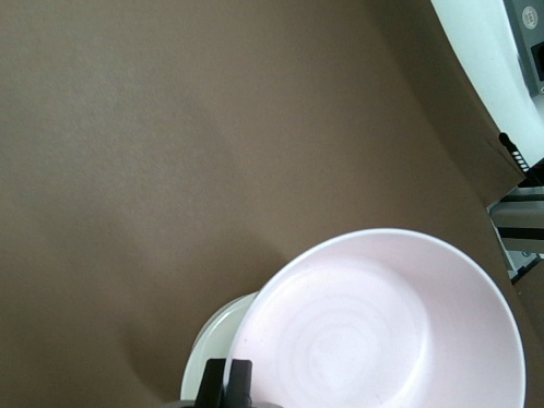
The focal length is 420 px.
Prompt: Give me the depth of the point at <20, 215>.
Options: 0.22 metres | 0.63 metres | 0.13 metres | 0.37 metres
Response: 0.22 metres

Prompt: In this photo, does the point at <233, 290> lie less than 0.6 metres from the point the shot was taken from?
Options: Yes | No
Response: Yes

Prompt: Which one's nearer, the point at <464, 288> or the point at <77, 328>?
Options: the point at <464, 288> | the point at <77, 328>
Response: the point at <464, 288>

Prompt: How distant is the point at <23, 15> from the point at <77, 328>?
Options: 0.70 metres | 0.17 metres | 0.44 metres | 0.28 metres
Response: 0.17 metres

Prompt: What distance separates the point at <20, 215> from the point at <166, 362>?
Options: 0.03 metres | 0.06 metres | 0.12 metres
Response: 0.12 metres

